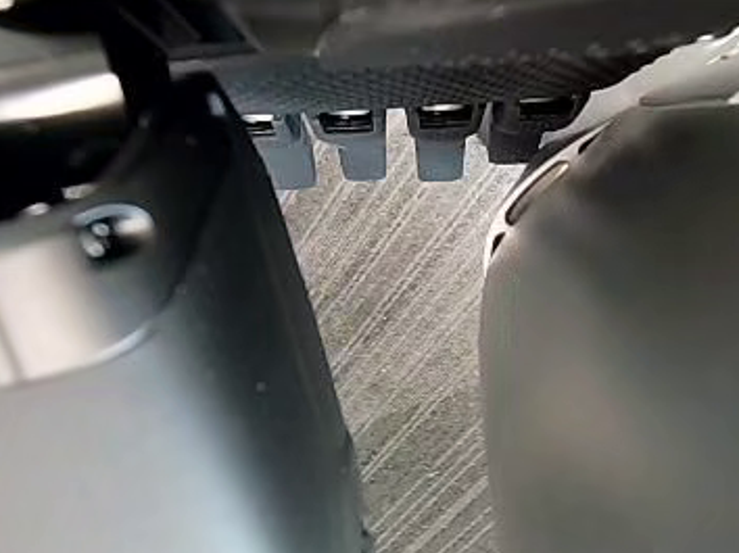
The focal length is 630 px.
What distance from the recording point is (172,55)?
6.3 cm

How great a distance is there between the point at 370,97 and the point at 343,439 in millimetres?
45

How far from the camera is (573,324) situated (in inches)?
4.49

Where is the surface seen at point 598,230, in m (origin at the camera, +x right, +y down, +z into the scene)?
(0.057, -0.011, 0.154)

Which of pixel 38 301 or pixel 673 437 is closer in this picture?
pixel 38 301

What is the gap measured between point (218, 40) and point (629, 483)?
0.06 meters

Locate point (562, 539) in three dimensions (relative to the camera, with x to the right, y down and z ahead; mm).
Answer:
(22, 30, 71)

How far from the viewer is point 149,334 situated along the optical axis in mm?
50

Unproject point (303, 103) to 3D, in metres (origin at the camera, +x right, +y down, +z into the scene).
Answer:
(-0.009, -0.024, 0.085)

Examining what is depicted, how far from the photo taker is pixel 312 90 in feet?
0.26

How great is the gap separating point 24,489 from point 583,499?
0.06 m

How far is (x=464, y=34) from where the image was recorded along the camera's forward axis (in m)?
0.06

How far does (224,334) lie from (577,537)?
4.5cm

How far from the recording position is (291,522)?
2.51 inches

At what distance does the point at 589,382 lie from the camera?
0.269ft

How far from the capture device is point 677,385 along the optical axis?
0.07 m

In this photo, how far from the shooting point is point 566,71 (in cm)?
7.9

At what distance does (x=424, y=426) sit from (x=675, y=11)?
2.724ft

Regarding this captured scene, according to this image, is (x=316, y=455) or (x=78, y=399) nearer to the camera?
(x=78, y=399)

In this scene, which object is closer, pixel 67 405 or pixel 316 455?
pixel 67 405

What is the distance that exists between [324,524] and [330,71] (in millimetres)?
51
